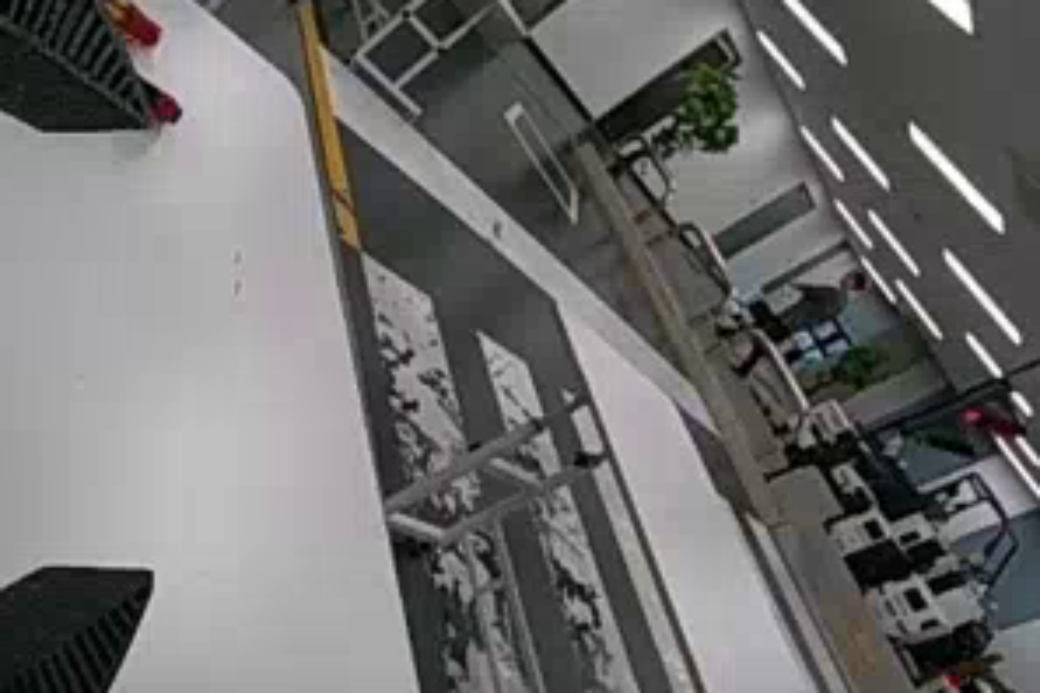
Estimate depth: the leafy plant at column 702, row 127. Roughly is fine. Spell it out. Answer: seven hundred sixty-six centimetres
Does the leafy plant at column 702, row 127 measure wider than 37 centimetres across? Answer: yes
